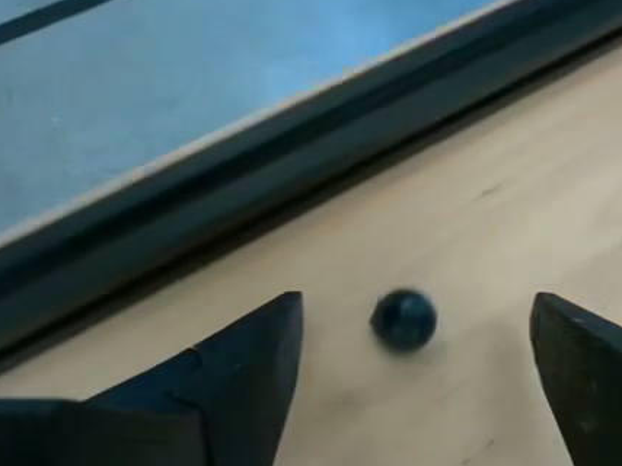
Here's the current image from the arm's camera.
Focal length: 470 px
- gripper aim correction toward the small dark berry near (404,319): 2 mm to the left, 0 mm down
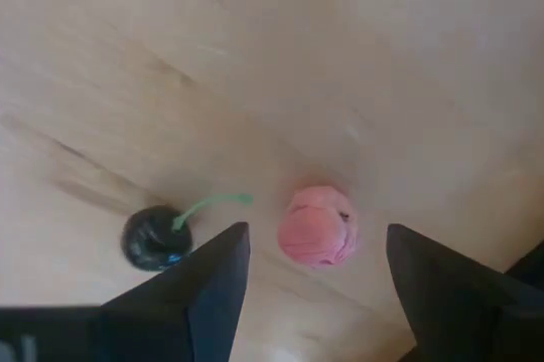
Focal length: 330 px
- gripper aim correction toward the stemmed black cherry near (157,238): 60 mm to the left, 6 mm down
